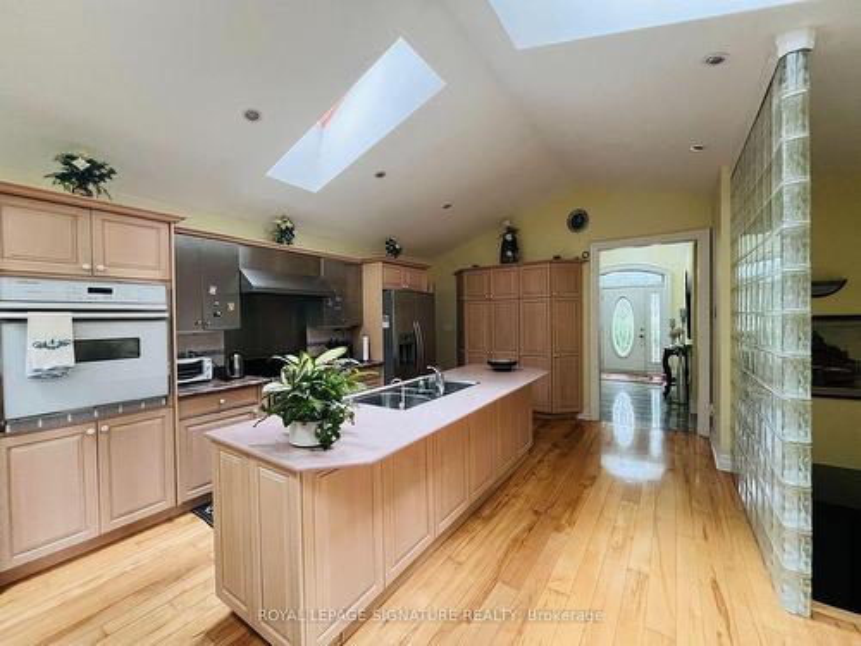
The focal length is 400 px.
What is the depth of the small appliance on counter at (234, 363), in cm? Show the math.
Endpoints: (233, 351), (233, 379)
True size ≈ 23.5 cm
Apparent size = 379 - 351 = 28 px
Distance = focal length × true size / apparent size = 400 × 23.5 / 28 = 335.7 cm
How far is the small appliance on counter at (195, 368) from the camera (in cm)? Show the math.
Endpoints: (176, 370), (213, 370)
True size ≈ 28.4 cm
Apparent size = 213 - 176 = 37 px
Distance = focal length × true size / apparent size = 400 × 28.4 / 37 = 307.0 cm
